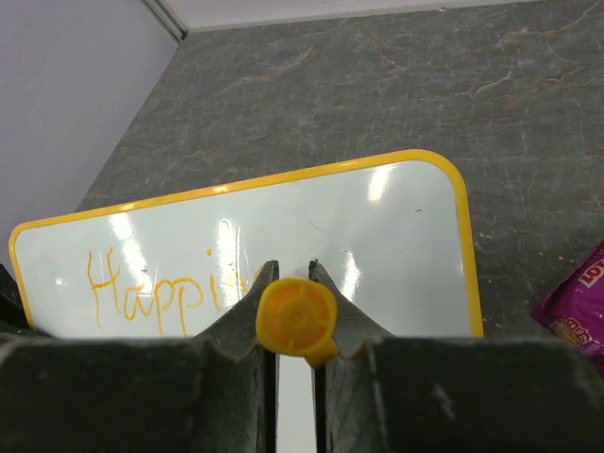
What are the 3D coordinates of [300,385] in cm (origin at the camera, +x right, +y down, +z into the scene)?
(0.0, 9.8, 22.7)

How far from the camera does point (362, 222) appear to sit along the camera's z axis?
0.20 m

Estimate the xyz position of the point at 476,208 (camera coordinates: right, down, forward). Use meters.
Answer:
(0.161, -0.017, 0.337)

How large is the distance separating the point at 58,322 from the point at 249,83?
42.6 centimetres

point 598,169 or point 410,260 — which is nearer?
point 410,260

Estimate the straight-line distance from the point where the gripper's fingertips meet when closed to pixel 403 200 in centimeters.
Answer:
7.6

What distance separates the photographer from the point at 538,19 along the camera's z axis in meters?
0.39

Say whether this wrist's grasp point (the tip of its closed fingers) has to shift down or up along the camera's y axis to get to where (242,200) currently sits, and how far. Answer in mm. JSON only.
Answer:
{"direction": "up", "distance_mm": 34}

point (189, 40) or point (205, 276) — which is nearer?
point (205, 276)

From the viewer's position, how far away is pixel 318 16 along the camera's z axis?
1.870 feet

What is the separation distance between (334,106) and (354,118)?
0.04 meters

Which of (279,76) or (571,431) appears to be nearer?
(571,431)

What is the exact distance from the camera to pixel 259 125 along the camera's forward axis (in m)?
0.52

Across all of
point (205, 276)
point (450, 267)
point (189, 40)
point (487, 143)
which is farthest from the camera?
point (189, 40)

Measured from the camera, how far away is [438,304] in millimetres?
192

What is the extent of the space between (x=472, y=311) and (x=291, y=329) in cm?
14.2

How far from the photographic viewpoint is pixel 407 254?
7.65 inches

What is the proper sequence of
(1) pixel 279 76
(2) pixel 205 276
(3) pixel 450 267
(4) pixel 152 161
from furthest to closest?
(4) pixel 152 161, (1) pixel 279 76, (2) pixel 205 276, (3) pixel 450 267

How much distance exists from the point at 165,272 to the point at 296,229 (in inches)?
4.05

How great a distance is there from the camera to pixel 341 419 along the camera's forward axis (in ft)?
0.20

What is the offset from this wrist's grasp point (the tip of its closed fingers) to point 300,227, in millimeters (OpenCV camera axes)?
(2, -18, 63)

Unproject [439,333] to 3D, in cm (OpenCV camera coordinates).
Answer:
(7.3, 5.6, 19.4)

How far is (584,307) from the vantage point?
0.702 ft

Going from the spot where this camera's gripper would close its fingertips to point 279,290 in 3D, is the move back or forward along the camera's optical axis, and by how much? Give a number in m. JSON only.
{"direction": "back", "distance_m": 0.066}

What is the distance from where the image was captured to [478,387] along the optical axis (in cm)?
3.2

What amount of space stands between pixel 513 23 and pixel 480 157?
0.17 metres

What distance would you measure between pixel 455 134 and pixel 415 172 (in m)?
0.23
